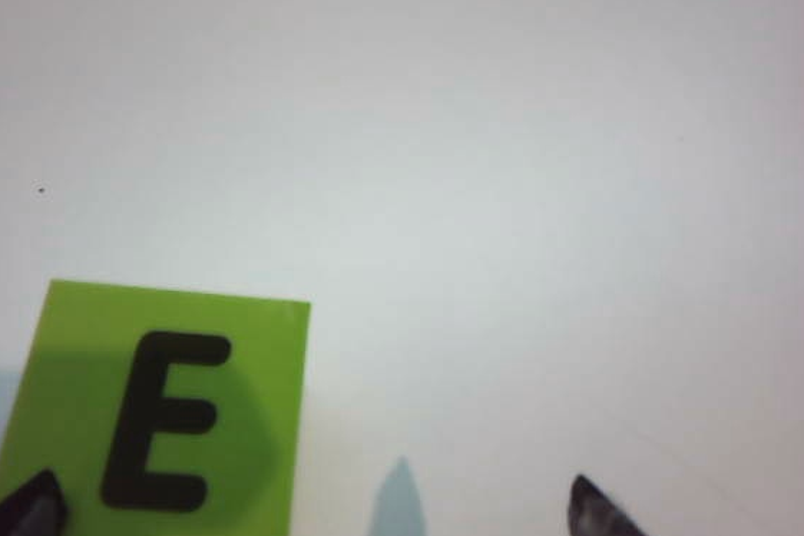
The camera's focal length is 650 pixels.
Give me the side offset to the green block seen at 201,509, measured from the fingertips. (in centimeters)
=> 1.9 cm left
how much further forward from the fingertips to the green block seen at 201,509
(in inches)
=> 0.3 in
